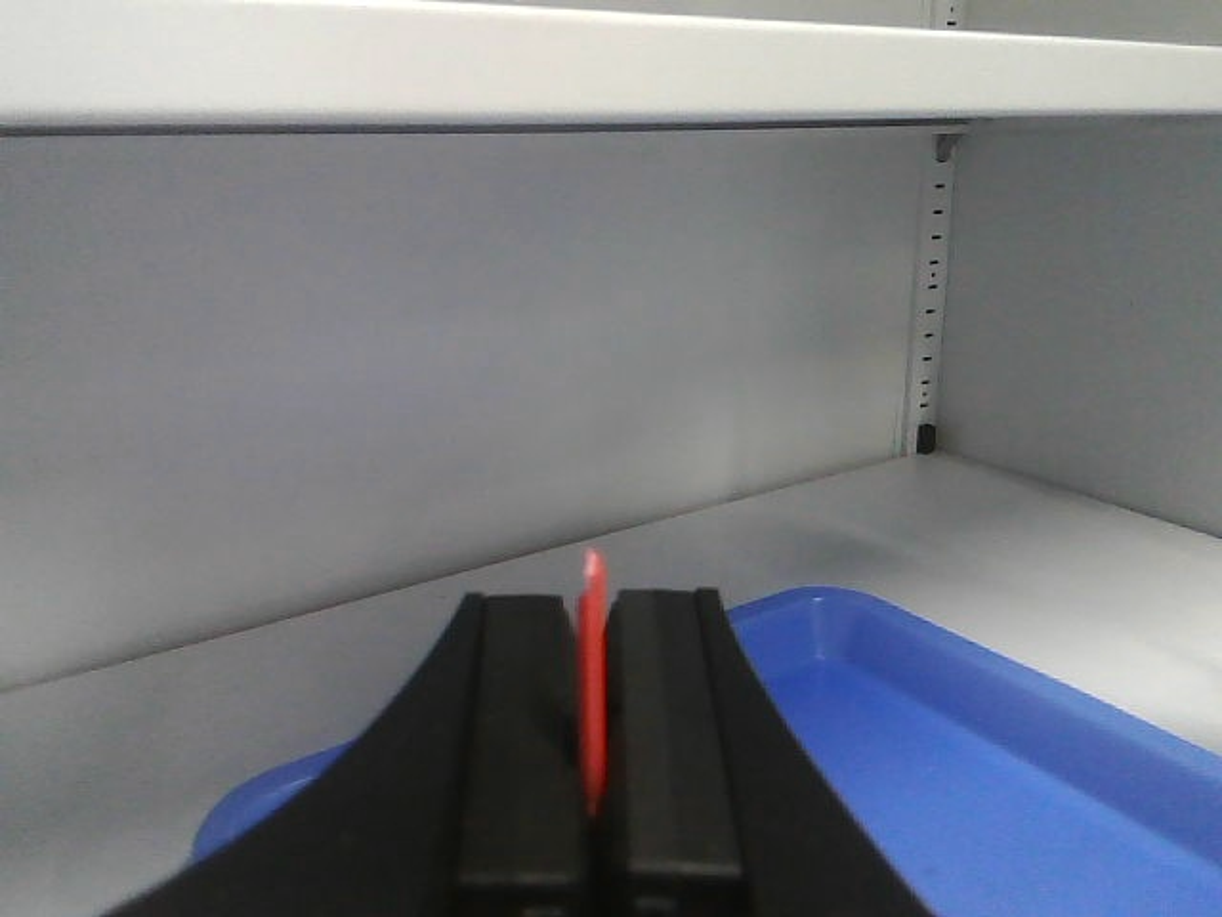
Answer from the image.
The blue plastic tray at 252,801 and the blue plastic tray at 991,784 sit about 29.0 cm from each other.
